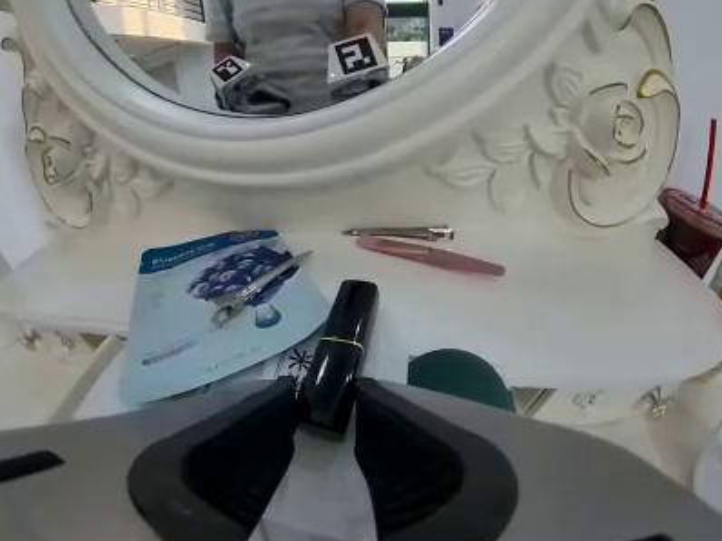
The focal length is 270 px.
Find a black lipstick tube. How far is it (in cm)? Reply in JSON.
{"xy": [338, 342], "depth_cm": 12.1}
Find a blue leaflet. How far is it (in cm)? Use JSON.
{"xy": [222, 296], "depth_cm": 16.1}
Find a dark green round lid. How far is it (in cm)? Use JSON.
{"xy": [461, 374], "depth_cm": 10.4}
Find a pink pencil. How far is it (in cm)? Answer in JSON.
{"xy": [429, 255], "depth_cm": 18.3}
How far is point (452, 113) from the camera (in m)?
0.151
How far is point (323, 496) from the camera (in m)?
0.076
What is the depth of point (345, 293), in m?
0.142
